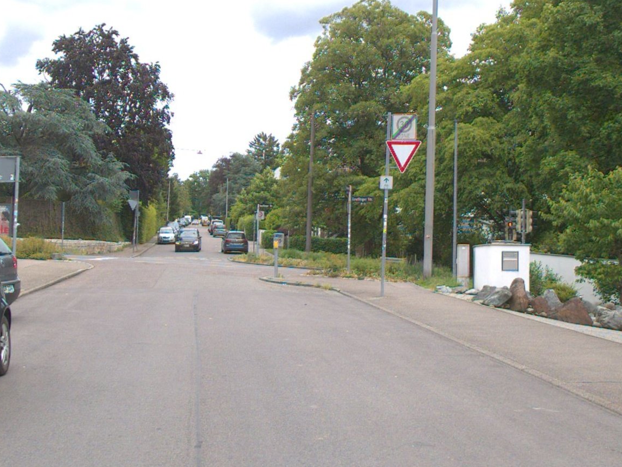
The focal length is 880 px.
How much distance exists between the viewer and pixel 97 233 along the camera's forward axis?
58.7 m

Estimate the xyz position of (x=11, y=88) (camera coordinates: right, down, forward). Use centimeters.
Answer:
(-1899, -871, 5475)

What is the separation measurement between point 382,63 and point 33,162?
73.8 feet

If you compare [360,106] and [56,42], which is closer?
[360,106]

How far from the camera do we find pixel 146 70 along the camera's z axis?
237 feet

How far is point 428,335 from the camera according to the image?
43.7 ft

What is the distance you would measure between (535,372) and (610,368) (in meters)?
0.96

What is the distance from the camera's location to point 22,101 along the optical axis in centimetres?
5295

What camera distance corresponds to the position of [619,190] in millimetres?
25459

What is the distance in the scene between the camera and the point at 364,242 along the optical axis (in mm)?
56702

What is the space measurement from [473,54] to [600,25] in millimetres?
15966

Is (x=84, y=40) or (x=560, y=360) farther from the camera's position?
(x=84, y=40)

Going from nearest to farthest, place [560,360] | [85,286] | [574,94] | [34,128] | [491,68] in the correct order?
1. [560,360]
2. [85,286]
3. [574,94]
4. [491,68]
5. [34,128]

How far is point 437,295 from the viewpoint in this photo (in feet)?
69.9

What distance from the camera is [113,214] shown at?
7020cm

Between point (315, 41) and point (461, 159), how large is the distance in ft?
61.4

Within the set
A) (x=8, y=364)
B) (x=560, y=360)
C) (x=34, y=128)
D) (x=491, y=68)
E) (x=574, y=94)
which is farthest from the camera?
(x=34, y=128)

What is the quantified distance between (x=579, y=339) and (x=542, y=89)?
70.0ft

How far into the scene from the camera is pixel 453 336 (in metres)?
13.2

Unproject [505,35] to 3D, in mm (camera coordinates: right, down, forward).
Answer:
(10259, -9987, 46585)

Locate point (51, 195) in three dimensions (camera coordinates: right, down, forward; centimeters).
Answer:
(-1563, -221, 5215)

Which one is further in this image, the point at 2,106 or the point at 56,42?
the point at 56,42

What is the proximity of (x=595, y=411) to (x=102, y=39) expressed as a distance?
7035 cm
